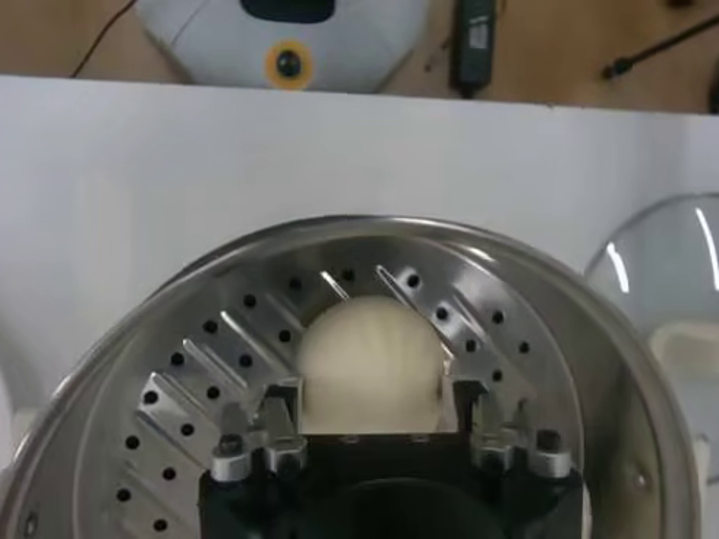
<question>Say the depth of the point at [122, 66]. (Unit: inches) Tell me briefly.</question>
<answer>The point at [122, 66] sits about 40.2 in away.</answer>
<question>Estimate the distance that separates the point at [233, 147] and the point at [122, 66]. (Unit: inches) Tell me briefly.</question>
<answer>Estimated: 32.8 in.</answer>
<question>Which one is more distant from the lens: the point at [233, 147] or the point at [627, 425]? Tell me briefly.</question>
<answer>the point at [233, 147]</answer>
<question>Estimate the real-world distance between the point at [609, 305] and the point at [627, 425]. (Unit: inches) Tell me briefly.</question>
<answer>My estimate is 3.3 in.</answer>
<question>Distance of the point at [28, 344] relative to the point at [213, 372]? (Unit: inches) Tell me briefly.</question>
<answer>8.2 in</answer>
<question>Quick one: how much further out is the point at [213, 372] than the point at [609, 305]? (Unit: inches) Tell me briefly.</question>
<answer>The gap is 1.7 in.</answer>
<question>what is distance of the point at [28, 344] to the camera
(Unit: inches) Tell me briefly.</question>
<answer>It's roughly 14.0 in from the lens.</answer>
